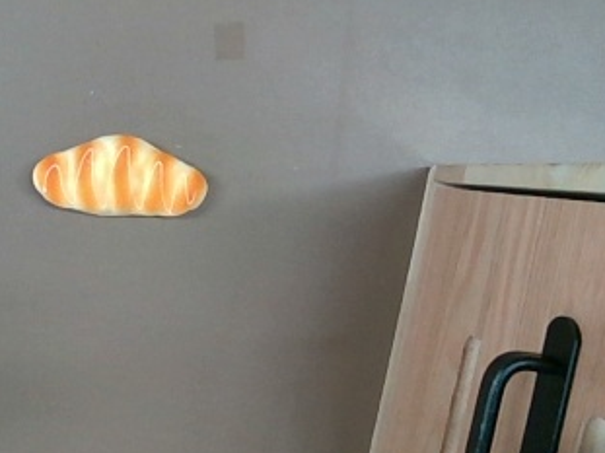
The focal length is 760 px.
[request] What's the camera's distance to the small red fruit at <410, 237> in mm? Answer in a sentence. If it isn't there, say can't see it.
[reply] can't see it
[request] Where in the image do you see the roll, and how far from the camera (in mm)? If it isn't there, say can't see it.
[reply] <119, 177>, 565 millimeters
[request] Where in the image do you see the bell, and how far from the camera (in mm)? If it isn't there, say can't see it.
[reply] can't see it
